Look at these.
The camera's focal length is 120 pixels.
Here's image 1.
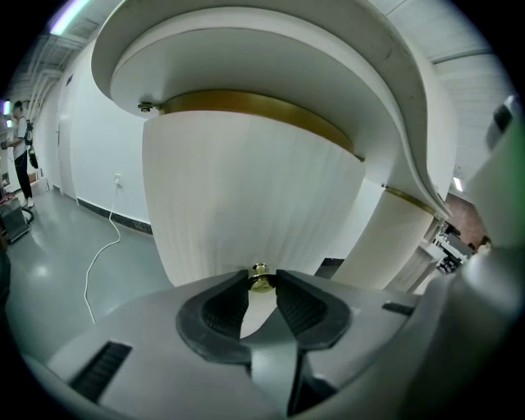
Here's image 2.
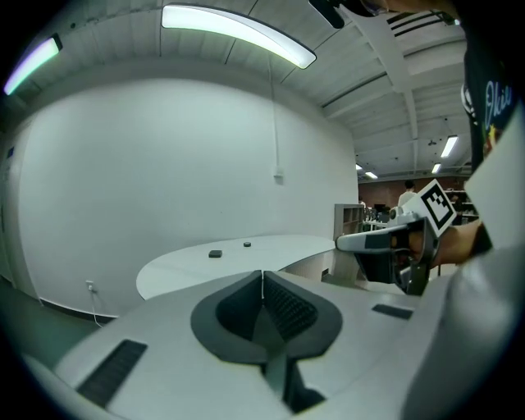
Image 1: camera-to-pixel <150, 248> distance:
0.730 m
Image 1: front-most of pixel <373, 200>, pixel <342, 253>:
Pixel <373, 200>
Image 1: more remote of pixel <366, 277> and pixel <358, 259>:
Pixel <358, 259>
